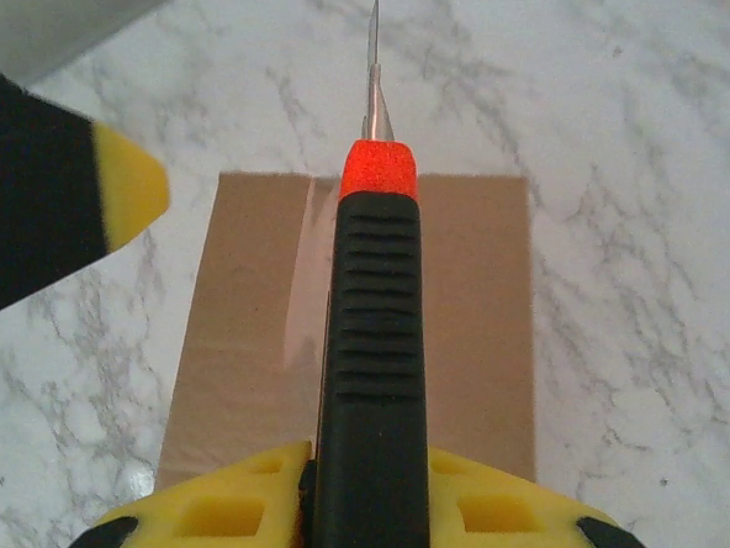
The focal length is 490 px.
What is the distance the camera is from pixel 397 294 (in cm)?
6.8

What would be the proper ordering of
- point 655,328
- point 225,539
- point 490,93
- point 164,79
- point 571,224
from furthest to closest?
point 164,79 → point 490,93 → point 571,224 → point 655,328 → point 225,539

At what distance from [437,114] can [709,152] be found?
0.210 m

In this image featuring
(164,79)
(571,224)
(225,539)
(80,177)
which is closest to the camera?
(225,539)

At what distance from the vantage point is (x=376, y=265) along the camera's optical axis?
0.069 m

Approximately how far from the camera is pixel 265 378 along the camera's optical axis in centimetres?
18.3

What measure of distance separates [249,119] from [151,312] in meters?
0.185

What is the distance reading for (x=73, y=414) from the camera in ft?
1.153

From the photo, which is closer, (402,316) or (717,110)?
(402,316)

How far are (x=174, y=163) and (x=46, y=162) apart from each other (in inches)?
12.41

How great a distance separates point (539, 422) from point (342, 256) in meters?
0.296

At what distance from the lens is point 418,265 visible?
7.0 centimetres

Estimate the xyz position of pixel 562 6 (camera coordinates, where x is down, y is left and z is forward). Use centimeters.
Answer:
(-23.6, -17.5, 43.2)

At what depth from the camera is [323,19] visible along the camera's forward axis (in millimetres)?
453

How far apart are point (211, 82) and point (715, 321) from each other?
1.466 feet

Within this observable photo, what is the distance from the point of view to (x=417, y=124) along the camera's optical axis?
1.333 feet

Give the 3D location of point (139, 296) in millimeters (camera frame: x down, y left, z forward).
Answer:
(18, 177, 378)

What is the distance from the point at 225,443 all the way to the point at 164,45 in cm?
42.5

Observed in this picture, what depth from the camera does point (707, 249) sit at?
1.143ft

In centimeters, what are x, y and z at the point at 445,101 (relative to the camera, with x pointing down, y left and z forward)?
(-14.5, -6.8, 41.1)

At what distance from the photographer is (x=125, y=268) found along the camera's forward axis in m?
0.387

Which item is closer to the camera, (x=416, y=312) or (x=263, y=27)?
(x=416, y=312)

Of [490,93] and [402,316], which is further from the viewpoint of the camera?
[490,93]
